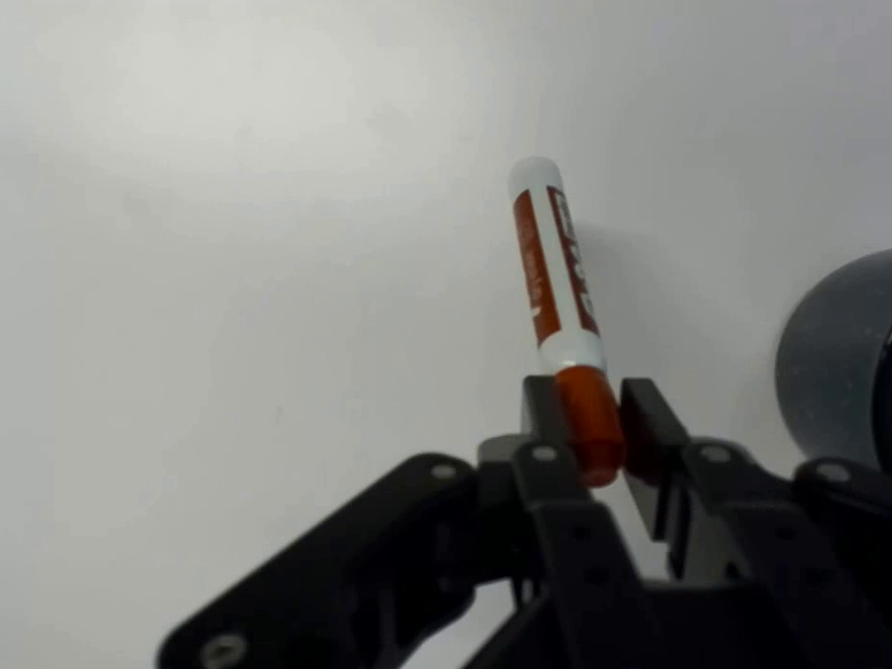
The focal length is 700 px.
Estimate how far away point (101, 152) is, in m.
0.302
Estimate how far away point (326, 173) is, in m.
0.292
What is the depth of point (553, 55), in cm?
28.1
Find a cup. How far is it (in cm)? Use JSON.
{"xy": [835, 354], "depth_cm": 21.8}
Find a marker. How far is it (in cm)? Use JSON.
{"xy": [554, 260], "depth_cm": 19.8}
